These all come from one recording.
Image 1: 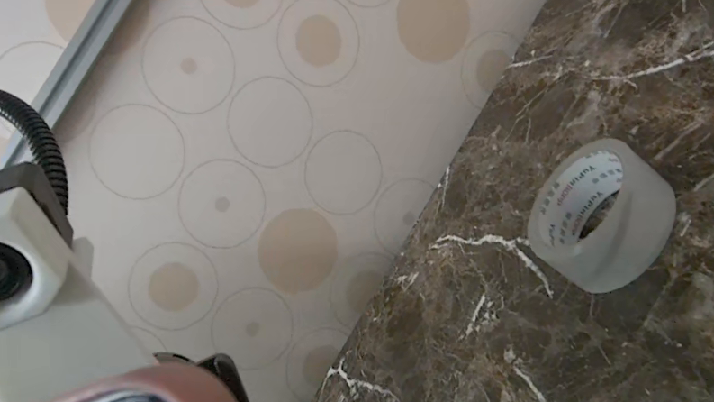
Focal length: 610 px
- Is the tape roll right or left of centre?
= right
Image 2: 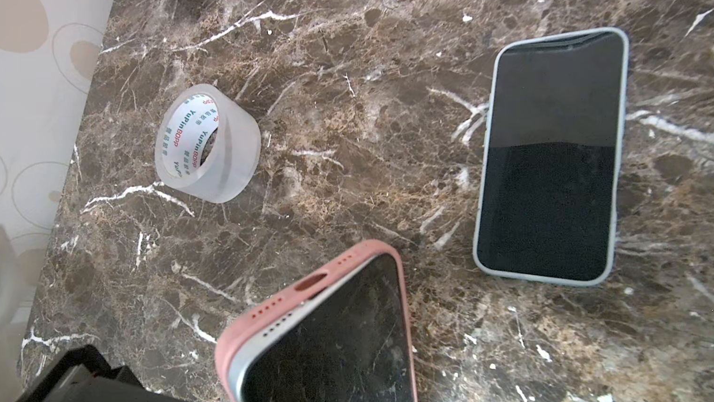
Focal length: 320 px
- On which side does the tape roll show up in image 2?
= left
